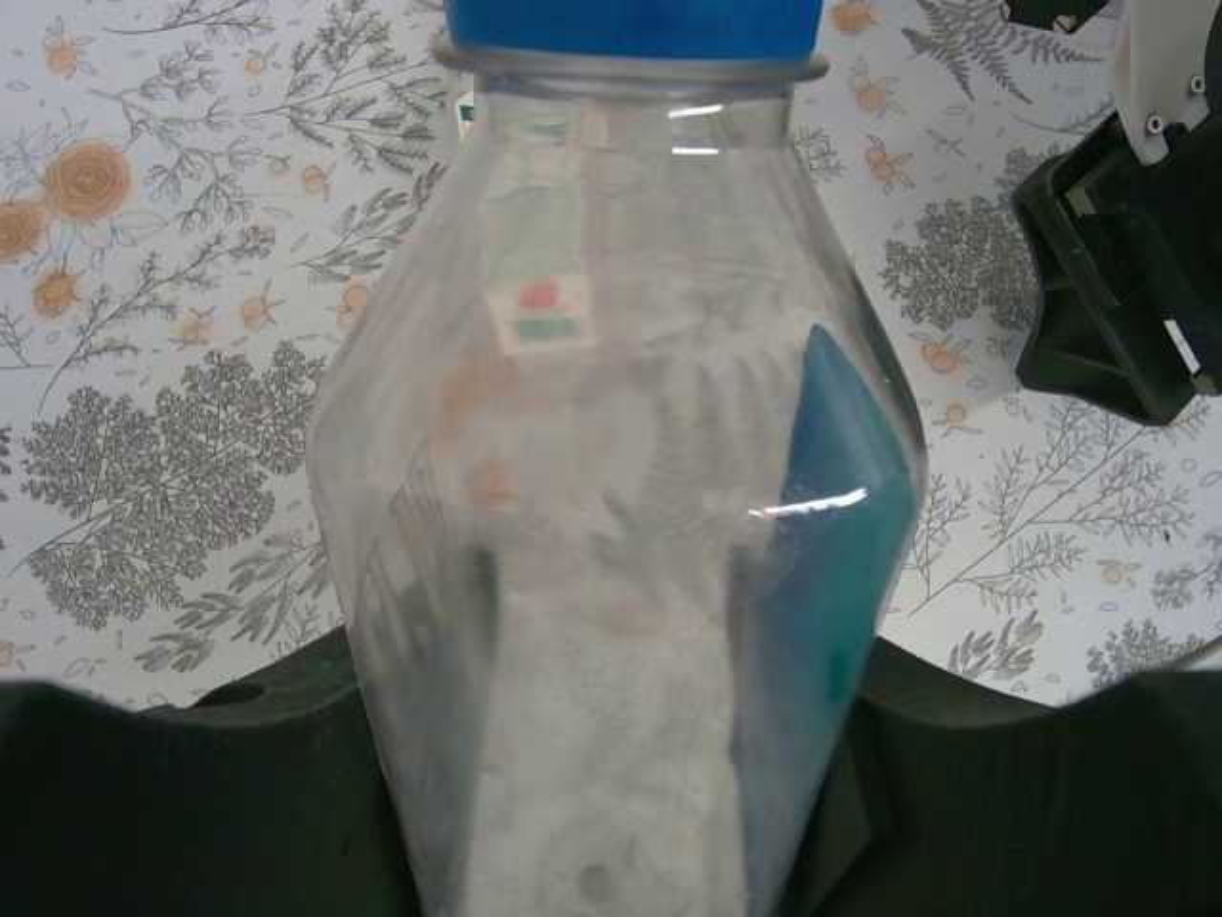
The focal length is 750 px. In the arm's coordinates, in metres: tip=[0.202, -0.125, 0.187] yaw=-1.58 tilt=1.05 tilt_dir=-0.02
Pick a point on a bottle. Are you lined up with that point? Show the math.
Bottle: at (655, 591)
Where the gripper would land if lowered vertically: (610, 554)
Offset right in the picture ≈ 0.003 m
Offset up in the picture ≈ -0.009 m
Picture right, in the arm's axes = (cos(yaw), sin(yaw)) = (cos(-1.58), sin(-1.58)) = (-0.009, -1.000)
Picture up, in the arm's axes = (-sin(yaw), cos(yaw)) = (1.000, -0.009)
Move = offset right × picture right + offset up × picture up = 0.003 × (-0.009, -1.000) + (-0.009) × (1.000, -0.009) = (-0.009, -0.003) m
New position = tip + move = (0.202, -0.125) + (-0.009, -0.003) = (0.193, -0.128) m
Length of the move = √((-0.009)² + (-0.003)²) = 0.009 m
Lined up (within 0.02 m)? 0.009 < 0.02, so yes
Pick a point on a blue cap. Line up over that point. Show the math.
Blue cap: at (541, 29)
Where the gripper would land if lowered vertically: (610, 554)
Offset right in the picture ≈ -0.005 m
Offset up in the picture ≈ 0.030 m
Picture right, in the arm's axes = (cos(yaw), sin(yaw)) = (cos(-1.58), sin(-1.58)) = (-0.009, -1.000)
Picture up, in the arm's axes = (-sin(yaw), cos(yaw)) = (1.000, -0.009)
Move = offset right × picture right + offset up × picture up = -0.005 × (-0.009, -1.000) + 0.030 × (1.000, -0.009) = (0.030, 0.005) m
New position = tip + move = (0.202, -0.125) + (0.030, 0.005) = (0.232, -0.120) m
Length of the move = √(0.030² + 0.005²) = 0.030 m
Lined up before moving (within 0.02 m)? 0.030 ≥ 0.02, so no
